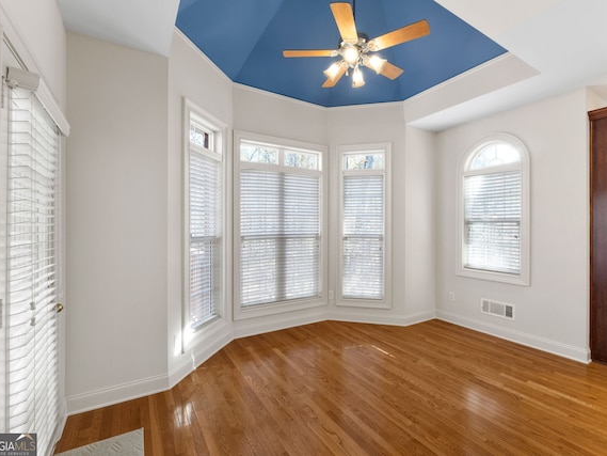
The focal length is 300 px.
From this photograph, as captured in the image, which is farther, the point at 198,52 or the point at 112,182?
the point at 198,52

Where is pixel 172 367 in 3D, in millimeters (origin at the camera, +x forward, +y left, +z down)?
(2642, 1134, 1212)

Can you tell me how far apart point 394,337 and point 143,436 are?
275 cm

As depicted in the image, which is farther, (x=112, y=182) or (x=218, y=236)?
(x=218, y=236)

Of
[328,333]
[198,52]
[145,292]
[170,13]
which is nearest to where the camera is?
[170,13]

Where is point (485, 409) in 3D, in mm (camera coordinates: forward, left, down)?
(2254, -1387, 1376)

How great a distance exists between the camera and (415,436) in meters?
1.98

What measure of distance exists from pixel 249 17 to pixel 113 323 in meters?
3.03

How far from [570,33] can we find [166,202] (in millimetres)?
3422

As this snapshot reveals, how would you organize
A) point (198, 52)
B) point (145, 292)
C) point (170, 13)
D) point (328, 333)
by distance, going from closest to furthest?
point (170, 13) → point (145, 292) → point (198, 52) → point (328, 333)

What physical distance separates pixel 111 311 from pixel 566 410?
11.7 feet

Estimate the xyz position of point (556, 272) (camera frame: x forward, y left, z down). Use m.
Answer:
(3.25, -2.79, 0.49)

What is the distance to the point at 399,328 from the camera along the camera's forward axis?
13.2 ft

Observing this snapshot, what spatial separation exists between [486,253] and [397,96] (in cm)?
242

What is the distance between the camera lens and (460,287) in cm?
417

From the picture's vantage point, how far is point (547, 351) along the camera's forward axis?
3.28m

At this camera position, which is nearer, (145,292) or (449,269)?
(145,292)

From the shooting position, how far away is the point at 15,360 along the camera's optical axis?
1.31 m

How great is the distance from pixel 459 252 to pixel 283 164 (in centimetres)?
272

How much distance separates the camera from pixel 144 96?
2.48 m

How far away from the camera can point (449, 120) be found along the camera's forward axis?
395cm

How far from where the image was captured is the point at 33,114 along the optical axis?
5.03 ft

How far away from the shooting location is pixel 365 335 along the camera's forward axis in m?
3.75
